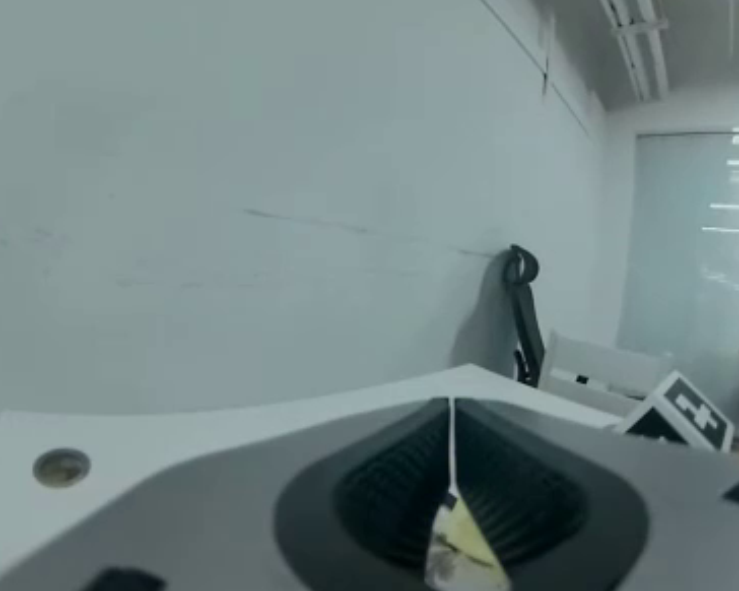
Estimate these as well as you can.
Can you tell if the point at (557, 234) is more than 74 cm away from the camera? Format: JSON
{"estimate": true}
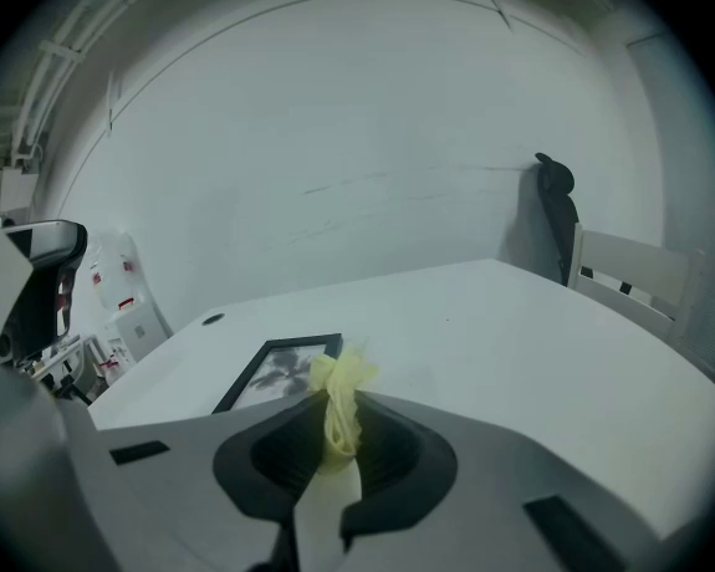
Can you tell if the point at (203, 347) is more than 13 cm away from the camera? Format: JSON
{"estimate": true}
